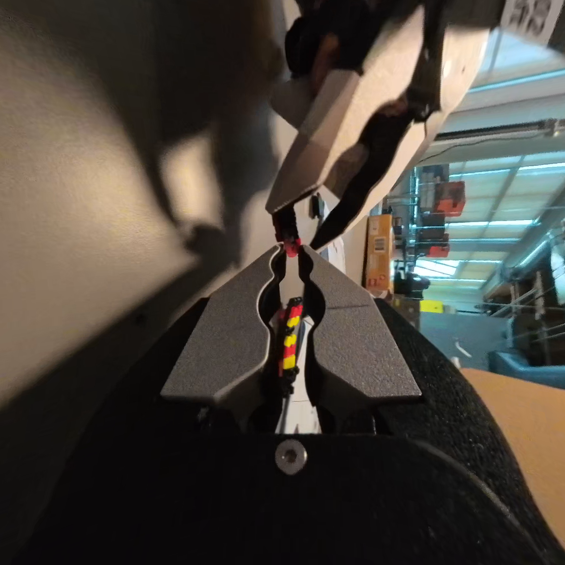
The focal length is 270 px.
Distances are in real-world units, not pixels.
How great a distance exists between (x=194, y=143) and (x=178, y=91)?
2.0cm

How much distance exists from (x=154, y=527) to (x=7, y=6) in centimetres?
11.8

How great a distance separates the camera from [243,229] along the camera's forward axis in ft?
0.52

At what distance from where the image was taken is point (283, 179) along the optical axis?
11.8 centimetres

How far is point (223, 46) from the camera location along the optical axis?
13.2 cm

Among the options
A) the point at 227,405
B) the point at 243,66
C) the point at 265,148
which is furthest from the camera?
the point at 265,148

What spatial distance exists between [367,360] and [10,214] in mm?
100

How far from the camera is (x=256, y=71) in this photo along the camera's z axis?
0.16 meters

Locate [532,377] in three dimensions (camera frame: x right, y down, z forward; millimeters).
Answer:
(3787, 1419, 3943)

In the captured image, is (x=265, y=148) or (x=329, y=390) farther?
(x=265, y=148)

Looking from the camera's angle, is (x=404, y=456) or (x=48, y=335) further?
(x=48, y=335)

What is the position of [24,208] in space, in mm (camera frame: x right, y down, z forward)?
(-68, -20, 72)

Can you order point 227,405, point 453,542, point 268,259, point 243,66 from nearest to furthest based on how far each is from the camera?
point 453,542
point 227,405
point 268,259
point 243,66

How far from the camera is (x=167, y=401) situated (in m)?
0.07

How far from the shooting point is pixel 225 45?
0.13m

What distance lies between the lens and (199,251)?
5.07 inches

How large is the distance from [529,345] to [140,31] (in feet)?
20.61

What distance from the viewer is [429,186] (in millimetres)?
3379

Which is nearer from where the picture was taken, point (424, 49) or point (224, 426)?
point (224, 426)

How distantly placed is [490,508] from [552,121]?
1.02 meters

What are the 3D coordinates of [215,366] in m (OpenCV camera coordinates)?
(-0.018, 0.022, 0.074)

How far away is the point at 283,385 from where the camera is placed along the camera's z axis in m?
0.20

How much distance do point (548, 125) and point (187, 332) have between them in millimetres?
1035
